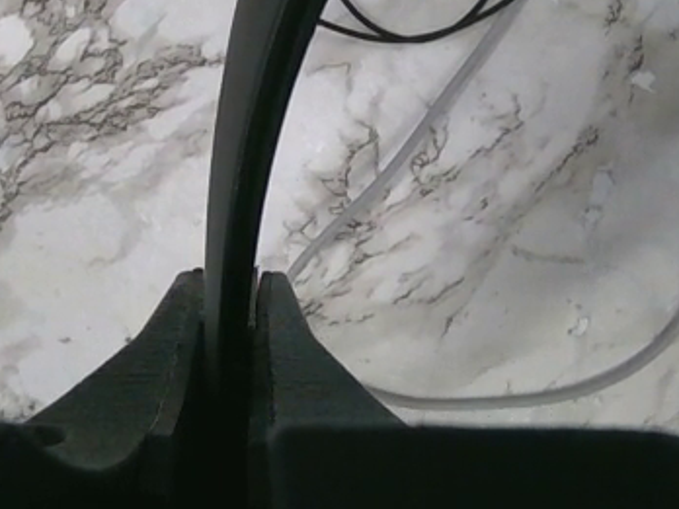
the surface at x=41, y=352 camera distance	14.1 in.
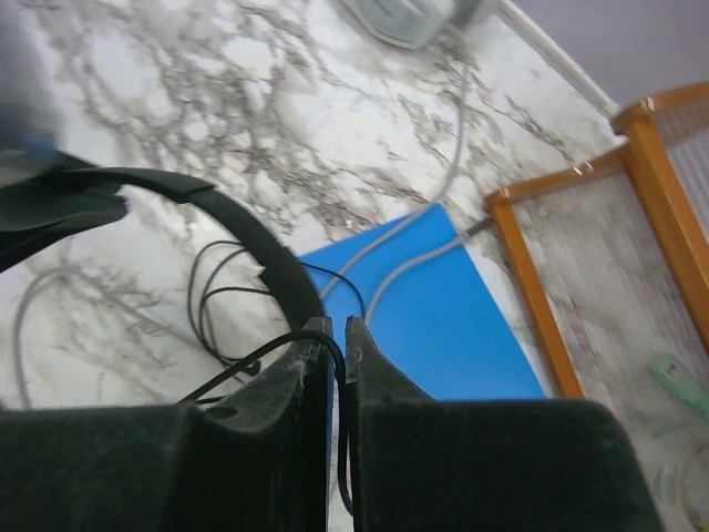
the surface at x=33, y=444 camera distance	1.2 in.
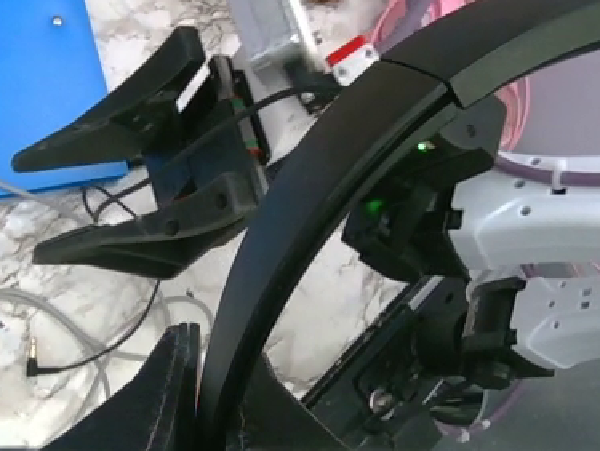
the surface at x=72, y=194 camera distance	19.0 in.
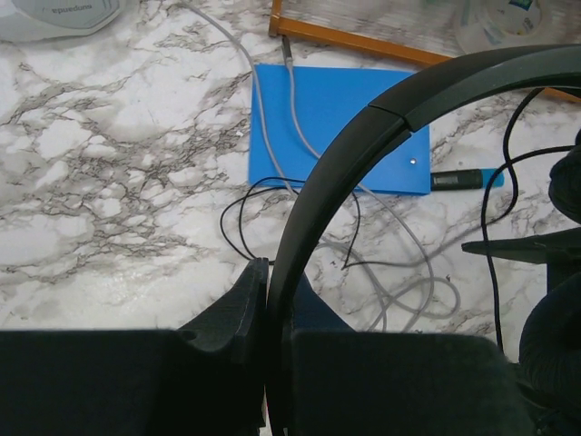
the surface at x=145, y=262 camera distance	15.7 in.
